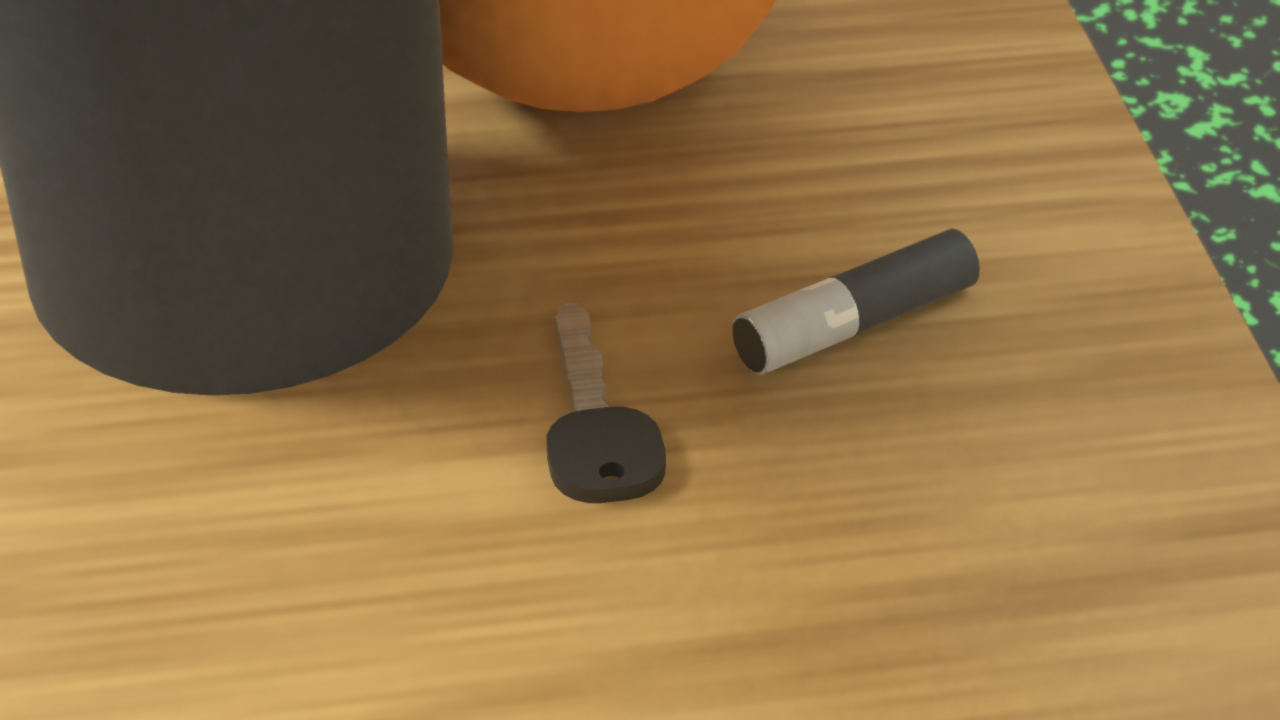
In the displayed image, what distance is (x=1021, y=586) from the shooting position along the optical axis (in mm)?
331

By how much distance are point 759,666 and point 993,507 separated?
49mm

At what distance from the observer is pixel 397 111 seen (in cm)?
34.5

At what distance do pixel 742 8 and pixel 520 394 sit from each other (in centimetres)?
8.2

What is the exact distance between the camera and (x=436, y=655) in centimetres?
32.0

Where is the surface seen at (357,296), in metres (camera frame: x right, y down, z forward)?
(-0.045, -0.010, 0.358)

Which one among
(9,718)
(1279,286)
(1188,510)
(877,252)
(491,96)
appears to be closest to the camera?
(9,718)

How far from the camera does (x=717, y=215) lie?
39.7 centimetres

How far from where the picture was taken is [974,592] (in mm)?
330

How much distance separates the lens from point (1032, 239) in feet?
1.290

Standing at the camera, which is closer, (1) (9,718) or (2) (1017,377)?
(1) (9,718)

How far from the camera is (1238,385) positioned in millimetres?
365

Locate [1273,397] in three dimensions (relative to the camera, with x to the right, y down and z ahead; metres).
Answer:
(0.103, 0.006, 0.363)

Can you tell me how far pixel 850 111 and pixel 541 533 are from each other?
0.405ft

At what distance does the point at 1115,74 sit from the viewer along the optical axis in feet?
2.397

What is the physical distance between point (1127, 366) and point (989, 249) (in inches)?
1.42

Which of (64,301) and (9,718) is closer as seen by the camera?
(9,718)
